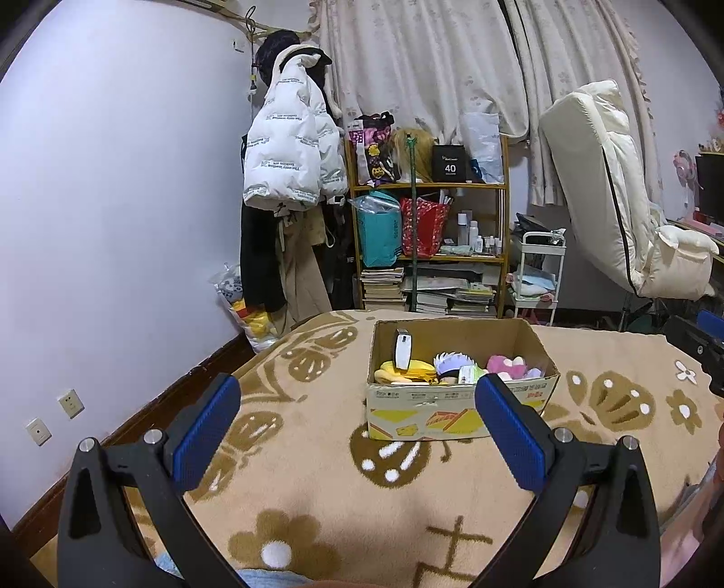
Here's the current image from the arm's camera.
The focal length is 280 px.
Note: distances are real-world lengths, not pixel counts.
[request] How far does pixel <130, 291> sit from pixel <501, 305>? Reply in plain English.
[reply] About 157.9 cm.
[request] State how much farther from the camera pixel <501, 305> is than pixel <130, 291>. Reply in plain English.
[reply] 38.1 cm farther.
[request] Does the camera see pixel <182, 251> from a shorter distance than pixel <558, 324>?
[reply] yep
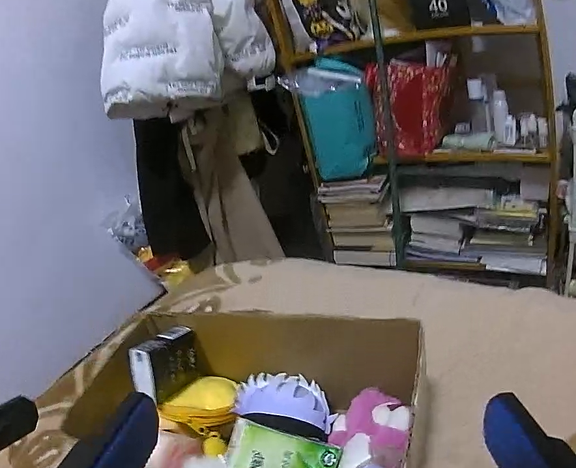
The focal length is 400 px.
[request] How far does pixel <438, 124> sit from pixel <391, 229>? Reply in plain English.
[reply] About 32.9 cm.
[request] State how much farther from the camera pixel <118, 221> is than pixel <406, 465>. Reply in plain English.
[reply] 105.4 cm farther.
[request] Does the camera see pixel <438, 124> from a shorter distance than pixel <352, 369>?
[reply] nope
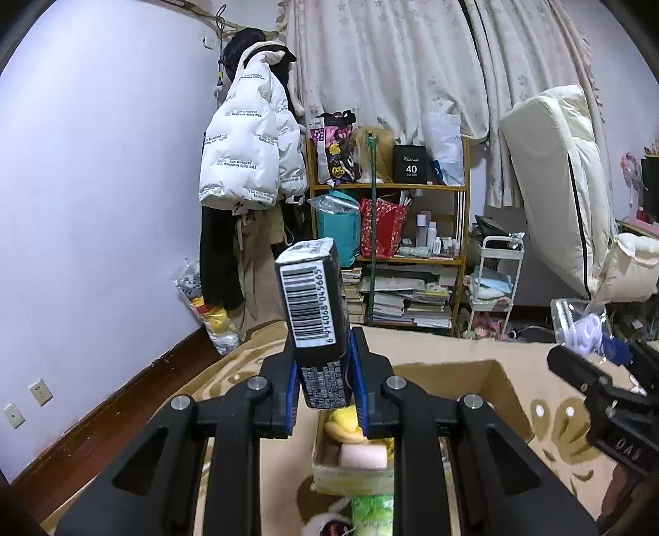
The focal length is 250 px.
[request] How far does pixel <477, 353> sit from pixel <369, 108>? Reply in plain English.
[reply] About 115.5 cm.
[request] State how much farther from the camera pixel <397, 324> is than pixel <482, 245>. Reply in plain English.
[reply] 35.0 cm farther.
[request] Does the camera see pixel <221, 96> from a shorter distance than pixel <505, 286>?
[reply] nope
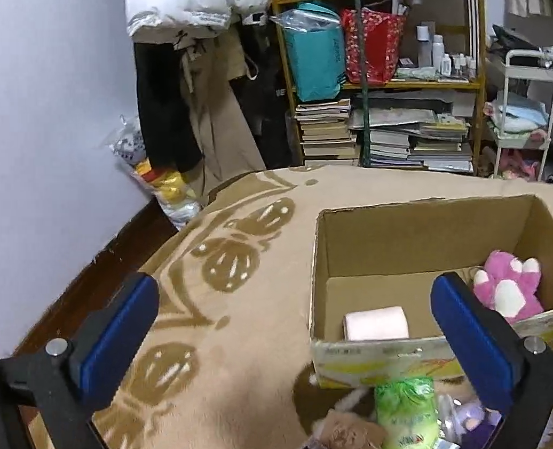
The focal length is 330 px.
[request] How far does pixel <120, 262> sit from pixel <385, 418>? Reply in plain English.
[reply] About 120.8 cm.
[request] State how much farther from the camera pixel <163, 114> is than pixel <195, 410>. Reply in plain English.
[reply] 68.1 cm farther.
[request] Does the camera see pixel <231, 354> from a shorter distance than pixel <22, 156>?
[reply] yep
